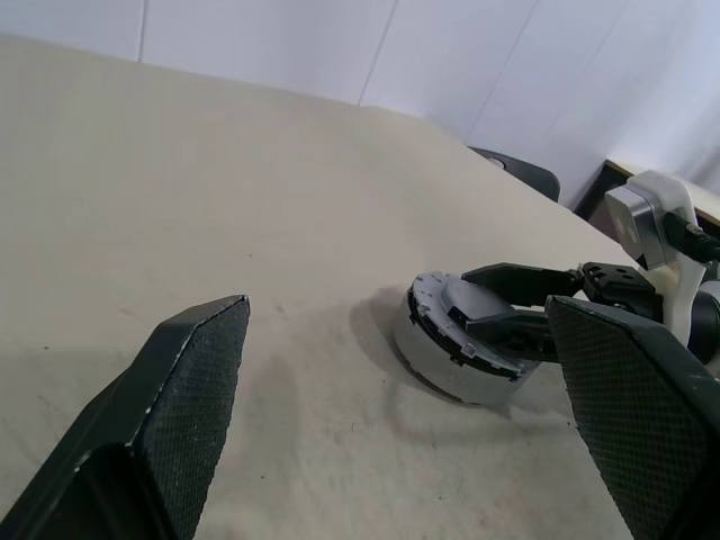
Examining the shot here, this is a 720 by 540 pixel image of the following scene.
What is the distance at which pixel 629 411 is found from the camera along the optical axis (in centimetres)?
7.2

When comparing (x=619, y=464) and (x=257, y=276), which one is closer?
(x=619, y=464)

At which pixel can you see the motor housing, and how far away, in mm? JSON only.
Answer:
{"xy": [457, 361], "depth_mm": 247}

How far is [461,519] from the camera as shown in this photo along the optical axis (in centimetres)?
20.0

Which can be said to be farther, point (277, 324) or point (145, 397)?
point (277, 324)

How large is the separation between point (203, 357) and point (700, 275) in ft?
0.815

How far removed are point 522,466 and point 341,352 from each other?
119 millimetres

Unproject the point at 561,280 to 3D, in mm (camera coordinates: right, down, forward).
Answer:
(134, 6, 289)

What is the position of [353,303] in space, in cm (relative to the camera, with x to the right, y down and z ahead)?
(-0.3, 2.2, 30.9)

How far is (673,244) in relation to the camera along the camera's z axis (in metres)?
0.217

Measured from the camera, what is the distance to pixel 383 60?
819mm

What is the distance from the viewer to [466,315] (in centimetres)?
25.7

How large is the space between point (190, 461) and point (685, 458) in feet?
0.241

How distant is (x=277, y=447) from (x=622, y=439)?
15.6 cm

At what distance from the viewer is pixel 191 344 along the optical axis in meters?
0.073

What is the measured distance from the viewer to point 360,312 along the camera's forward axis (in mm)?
303

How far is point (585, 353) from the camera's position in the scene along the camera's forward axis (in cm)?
8.7
